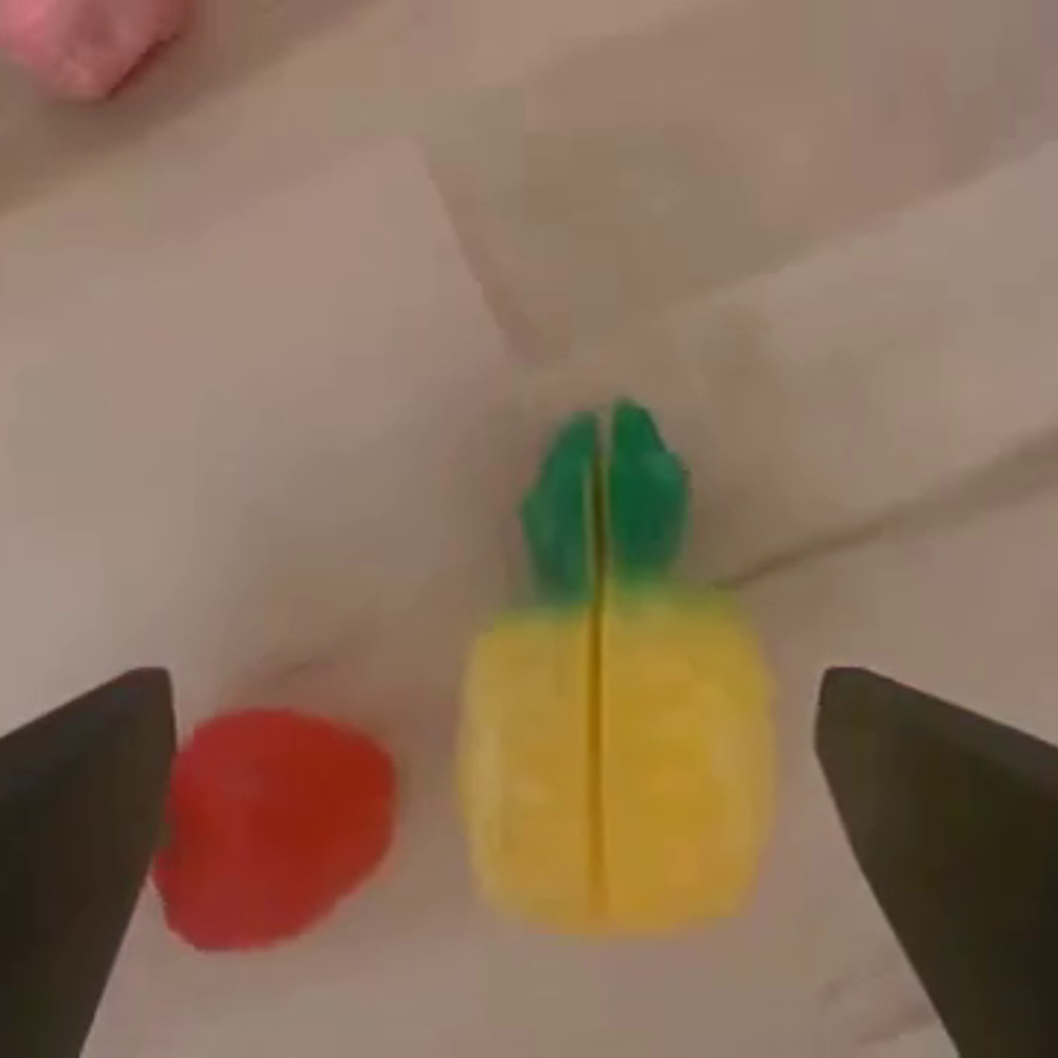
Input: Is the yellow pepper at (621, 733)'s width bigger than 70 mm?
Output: No.
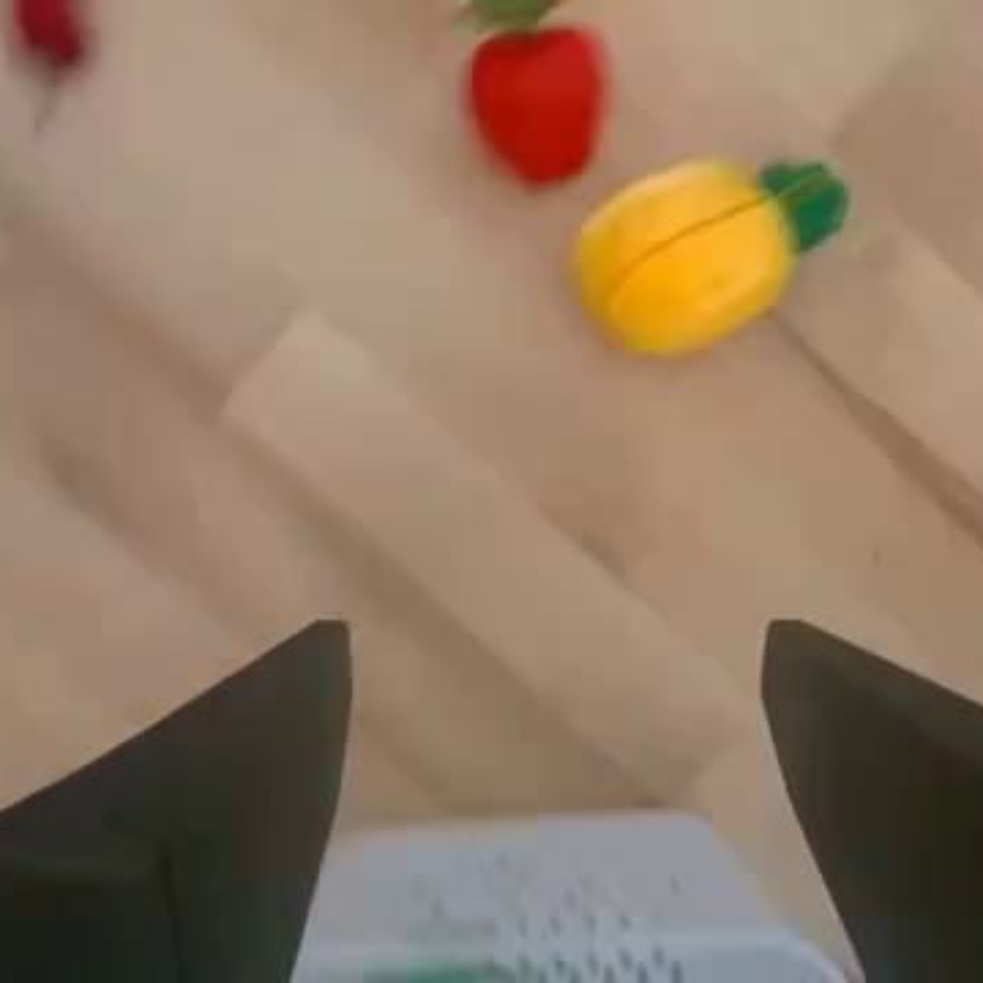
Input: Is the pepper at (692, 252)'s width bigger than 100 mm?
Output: No.
